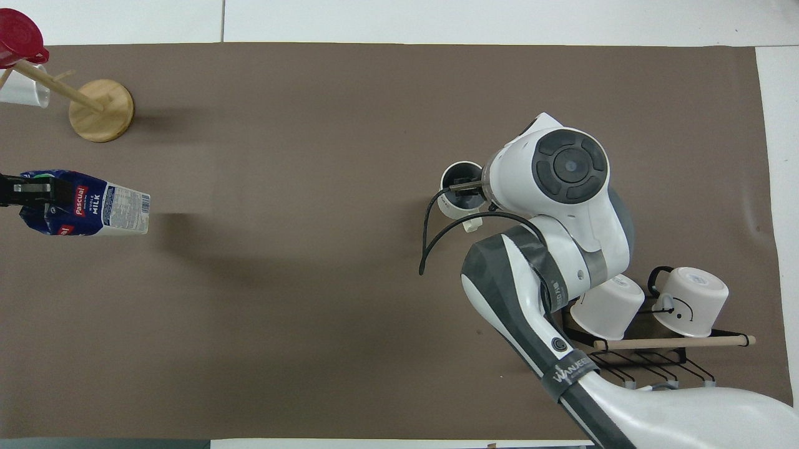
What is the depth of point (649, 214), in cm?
85.2
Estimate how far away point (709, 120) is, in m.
0.881
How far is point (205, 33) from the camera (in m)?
0.902
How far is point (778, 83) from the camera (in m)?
0.886
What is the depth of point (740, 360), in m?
0.823
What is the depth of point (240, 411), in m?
0.816
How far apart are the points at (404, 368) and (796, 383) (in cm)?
74.9
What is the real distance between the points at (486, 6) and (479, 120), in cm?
25.6
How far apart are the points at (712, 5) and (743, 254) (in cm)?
53.4
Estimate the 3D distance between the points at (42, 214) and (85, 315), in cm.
34.9
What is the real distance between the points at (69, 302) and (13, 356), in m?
0.137
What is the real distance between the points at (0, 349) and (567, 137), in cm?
107.4
